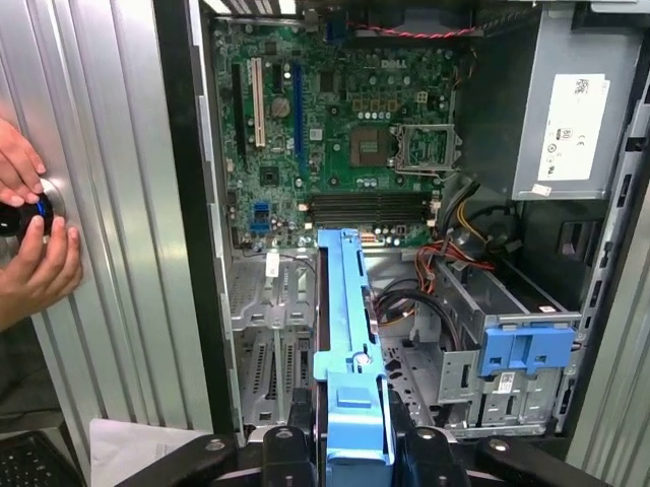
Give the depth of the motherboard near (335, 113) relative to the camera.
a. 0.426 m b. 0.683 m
a
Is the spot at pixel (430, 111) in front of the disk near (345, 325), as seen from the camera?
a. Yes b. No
b
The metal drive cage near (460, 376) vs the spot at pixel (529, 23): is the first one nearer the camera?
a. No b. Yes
a
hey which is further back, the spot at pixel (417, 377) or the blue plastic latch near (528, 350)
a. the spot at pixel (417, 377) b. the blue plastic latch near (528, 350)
a
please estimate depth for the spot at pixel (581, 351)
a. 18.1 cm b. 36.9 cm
b
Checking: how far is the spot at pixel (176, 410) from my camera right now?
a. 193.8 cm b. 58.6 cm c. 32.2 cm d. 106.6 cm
b
